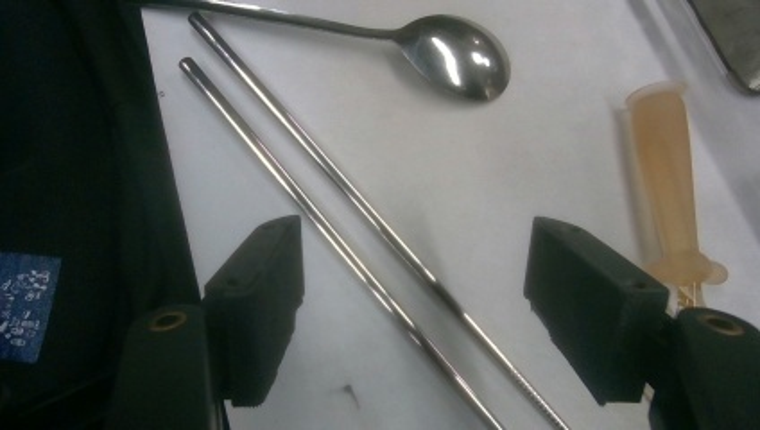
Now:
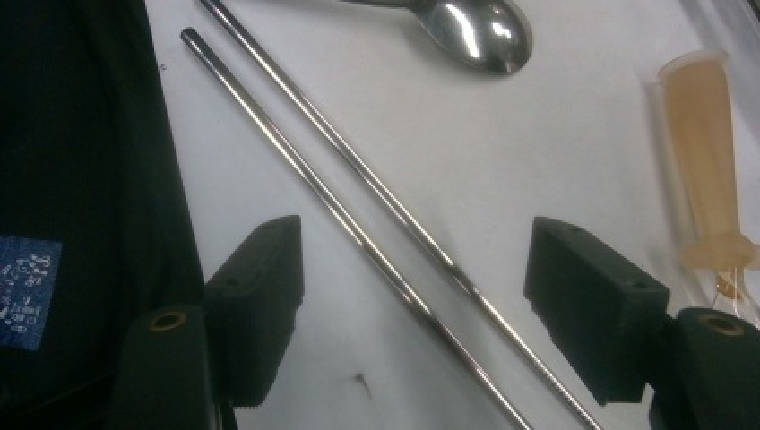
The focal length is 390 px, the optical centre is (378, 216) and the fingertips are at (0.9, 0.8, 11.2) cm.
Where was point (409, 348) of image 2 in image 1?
[394, 360]
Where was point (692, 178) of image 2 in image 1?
[656, 199]
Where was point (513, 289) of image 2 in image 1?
[494, 303]
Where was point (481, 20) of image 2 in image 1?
[462, 51]
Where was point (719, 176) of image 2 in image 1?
[679, 198]
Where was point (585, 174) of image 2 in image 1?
[559, 195]
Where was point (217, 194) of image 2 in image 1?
[213, 214]
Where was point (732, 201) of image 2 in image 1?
[691, 221]
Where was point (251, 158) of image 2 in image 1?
[246, 180]
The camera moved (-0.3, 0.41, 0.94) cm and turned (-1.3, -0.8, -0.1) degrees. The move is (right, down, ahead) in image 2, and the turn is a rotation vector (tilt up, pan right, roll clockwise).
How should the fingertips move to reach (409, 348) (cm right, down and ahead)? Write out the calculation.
Same point in image 1: (394, 360)
Lens distortion: small
Without the rotation = (394, 360) rotated by (1.3, 0.8, 0.1) degrees = (399, 350)
Shift in x = 399 - 409 = -10 px
Pixels from centre = 399 - 378 = 21 px
Depth = (focal length * move right - pixels from centre * move ahead) / shift = (390 * (-0.3) - 21 * 0.94) / (-10) = (-117 - 19.74) / (-10) = -136.74 / (-10) = 13.7 cm
Right of the camera = (x - centre x) * depth / focal length = (409 - 378) * 13.7 / 390 = 1.1 cm
Down from the camera = (y - centre y) * depth / focal length = (348 - 216) * 13.7 / 390 = 4.6 cm
From the fingertips = (right, down, depth) - fingertips = (1.1, 4.6, 13.7) - (0.9, 0.8, 11.2) = (0.2, 3.8, 2.5) cm
Between the fingers? no
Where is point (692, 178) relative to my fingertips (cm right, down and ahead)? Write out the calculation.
Same point in image 1: (656, 199)
Lens distortion: small
Without the rotation = (656, 199) rotated by (1.3, 0.8, 0.1) degrees = (665, 190)
Shift in x = 665 - 692 = -27 px
Pixels from centre = 665 - 378 = 287 px
Depth = (focal length * move right - pixels from centre * move ahead) / shift = (390 * (-0.3) - 287 * 0.94) / (-27) = (-117 - 269.78) / (-27) = -386.78 / (-27) = 14.3 cm
Right of the camera: about 11.7 cm
Down from the camera: about -1.4 cm
From the fingertips = (right, down, depth) - fingertips = (11.7, -1.4, 14.3) - (0.9, 0.8, 11.2) = (10.8, -2.2, 3.1) cm
Between the fingers? no
